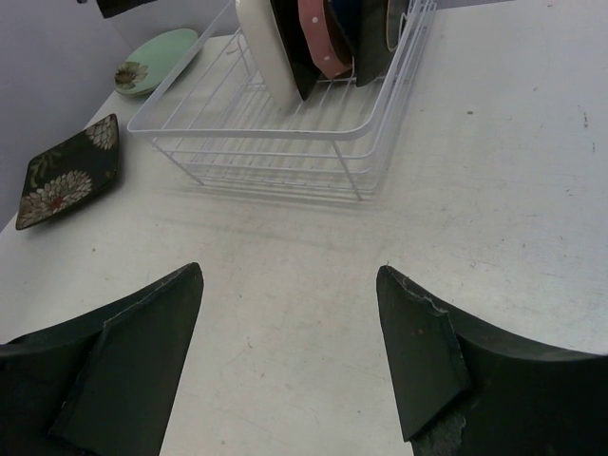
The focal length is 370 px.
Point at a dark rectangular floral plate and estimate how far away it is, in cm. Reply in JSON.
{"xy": [72, 171], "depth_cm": 64.7}
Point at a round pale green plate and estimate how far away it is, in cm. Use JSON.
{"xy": [153, 61], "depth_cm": 77.0}
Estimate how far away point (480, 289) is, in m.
0.326
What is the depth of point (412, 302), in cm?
10.6
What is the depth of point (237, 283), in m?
0.416
